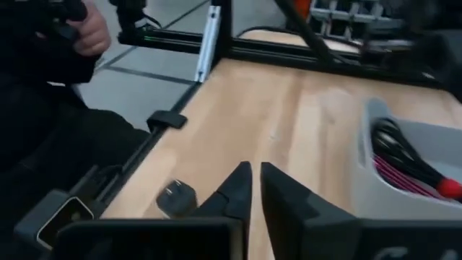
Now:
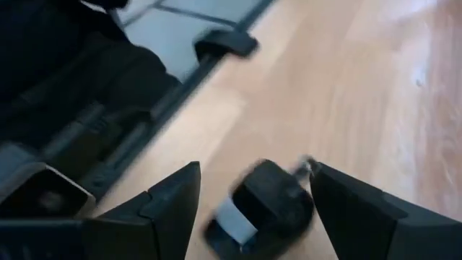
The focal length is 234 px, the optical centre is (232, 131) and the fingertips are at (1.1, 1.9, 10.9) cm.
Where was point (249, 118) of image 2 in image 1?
[181, 165]
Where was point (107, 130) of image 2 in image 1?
[99, 180]
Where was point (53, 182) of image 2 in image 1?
[77, 207]
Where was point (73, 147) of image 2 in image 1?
[83, 190]
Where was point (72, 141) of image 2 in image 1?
[82, 186]
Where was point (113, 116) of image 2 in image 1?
[102, 171]
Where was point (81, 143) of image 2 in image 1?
[87, 187]
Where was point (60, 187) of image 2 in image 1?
[80, 210]
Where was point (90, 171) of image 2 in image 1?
[90, 203]
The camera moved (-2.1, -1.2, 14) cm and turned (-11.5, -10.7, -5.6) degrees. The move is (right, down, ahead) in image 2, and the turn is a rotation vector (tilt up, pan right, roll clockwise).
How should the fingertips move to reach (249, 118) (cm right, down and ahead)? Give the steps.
Match in image 1: (181, 165)
Lens distortion: small
Without the rotation = (181, 165) rotated by (11.5, 10.7, 5.6) degrees = (225, 115)
Disparity in x = 225 - 249 = -24 px
Pixels from centre = 225 - 232 = -7 px
Depth = (focal length * move right - pixels from centre * move ahead) / disparity = (234 * (-2.1) - (-7) * 14) / (-24) = (-491.4 - (-98)) / (-24) = -393.4 / (-24) = 16.4 cm
Right of the camera = (x - centre x) * depth / focal length = (249 - 232) * 16.4 / 234 = 1.2 cm
Down from the camera = (y - centre y) * depth / focal length = (118 - 131) * 16.4 / 234 = -0.9 cm
From the fingertips = (right, down, depth) - fingertips = (1.2, -0.9, 16.4) - (1.1, 1.9, 10.9) = (0.1, -2.8, 5.5) cm
If I closed now, would that point be between the fingertips? no
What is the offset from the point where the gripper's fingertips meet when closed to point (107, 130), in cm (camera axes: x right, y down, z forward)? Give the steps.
Match in image 1: (99, 180)
Lens distortion: small
Without the rotation = (99, 180) rotated by (11.5, 10.7, 5.6) degrees = (152, 120)
Disparity in x = 152 - 107 = 45 px
Pixels from centre = 152 - 232 = -80 px
Depth = (focal length * move right - pixels from centre * move ahead) / disparity = (234 * (-2.1) - (-80) * 14) / 45 = (-491.4 - (-1120)) / 45 = 628.6 / 45 = 14.0 cm
Right of the camera = (x - centre x) * depth / focal length = (107 - 232) * 14.0 / 234 = -7.5 cm
Down from the camera = (y - centre y) * depth / focal length = (130 - 131) * 14.0 / 234 = -0.1 cm
From the fingertips = (right, down, depth) - fingertips = (-7.5, -0.1, 14.0) - (1.1, 1.9, 10.9) = (-8.6, -2.0, 3.1) cm
If I closed now, would that point be between the fingertips? no
